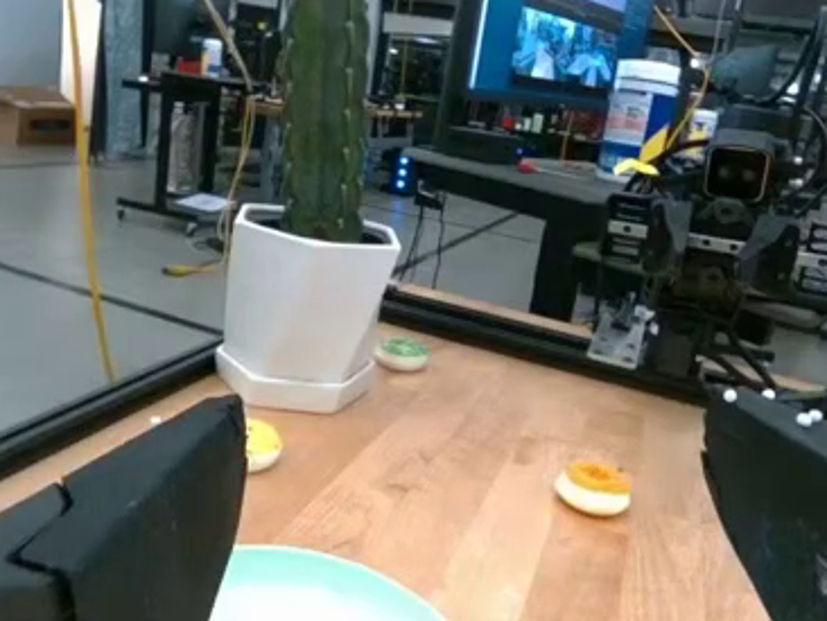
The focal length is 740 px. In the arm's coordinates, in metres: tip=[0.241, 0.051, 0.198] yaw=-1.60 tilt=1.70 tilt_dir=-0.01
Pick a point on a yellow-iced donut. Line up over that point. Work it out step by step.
Yellow-iced donut: at (593, 486)
Where the gripper would land: below the picture
Gap right in the picture ≈ 0.149 m
Gap up in the picture ≈ 0.350 m
Picture right, in the arm's axes = (cos(yaw), sin(yaw)) = (cos(-1.60), sin(-1.60)) = (-0.029, -1.000)
Picture up, in the arm's axes = (-sin(yaw), cos(yaw)) = (1.000, -0.029)
Move = gap right · picture right + gap up · picture up = 0.149 · (-0.029, -1.000) + 0.350 · (1.000, -0.029) = (0.346, -0.159) m
New position = tip + move = (0.241, 0.051) + (0.346, -0.159) = (0.587, -0.108) m
Distance to move = √(0.346² + (-0.159)²) = 0.381 m
Lined up before moving (within 0.02 m)? 0.381 ≥ 0.02, so no
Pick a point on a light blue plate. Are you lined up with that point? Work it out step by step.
Light blue plate: at (317, 619)
Where the gripper would land: below the picture
Gap right in the picture ≈ -0.019 m
Gap up in the picture ≈ 0.199 m
Picture right, in the arm's axes = (cos(yaw), sin(yaw)) = (cos(-1.60), sin(-1.60)) = (-0.029, -1.000)
Picture up, in the arm's axes = (-sin(yaw), cos(yaw)) = (1.000, -0.029)
Move = gap right · picture right + gap up · picture up = -0.019 · (-0.029, -1.000) + 0.199 · (1.000, -0.029) = (0.200, 0.013) m
New position = tip + move = (0.241, 0.051) + (0.200, 0.013) = (0.441, 0.064) m
Distance to move = √(0.200² + 0.013²) = 0.200 m
Lined up (within 0.02 m)? 0.200 ≥ 0.02, so no
